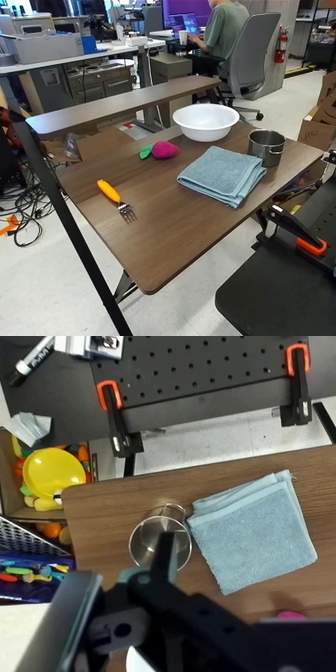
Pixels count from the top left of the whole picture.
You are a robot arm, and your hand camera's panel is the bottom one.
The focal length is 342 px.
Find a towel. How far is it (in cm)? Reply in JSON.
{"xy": [255, 537], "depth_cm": 57.3}
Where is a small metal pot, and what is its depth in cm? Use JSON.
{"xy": [145, 538], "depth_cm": 59.1}
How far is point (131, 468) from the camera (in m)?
1.136
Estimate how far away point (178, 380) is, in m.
0.520
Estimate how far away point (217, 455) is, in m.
1.315
